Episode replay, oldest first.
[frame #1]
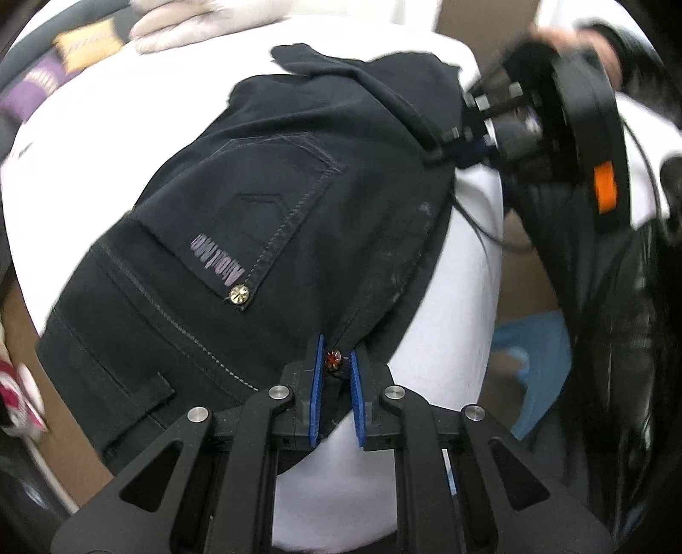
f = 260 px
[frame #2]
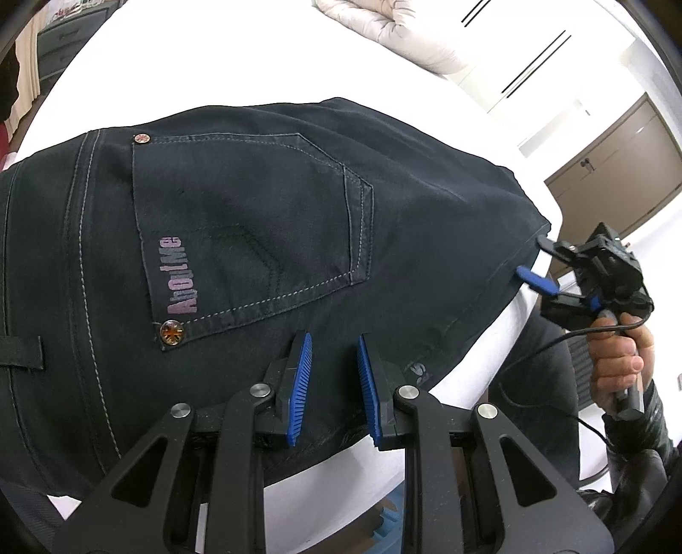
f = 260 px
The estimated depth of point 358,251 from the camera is 16 cm.
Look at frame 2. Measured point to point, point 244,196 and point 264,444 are 12 cm apart.
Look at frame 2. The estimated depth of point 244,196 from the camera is 13 cm.
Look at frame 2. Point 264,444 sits 6 cm from the camera.
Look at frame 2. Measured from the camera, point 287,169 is 15 cm away.
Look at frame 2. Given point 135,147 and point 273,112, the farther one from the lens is point 273,112.
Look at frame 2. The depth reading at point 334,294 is 14 cm.
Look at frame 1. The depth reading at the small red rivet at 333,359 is 11 cm.
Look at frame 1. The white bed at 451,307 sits 14 cm from the camera.
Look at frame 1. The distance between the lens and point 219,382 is 10 cm.
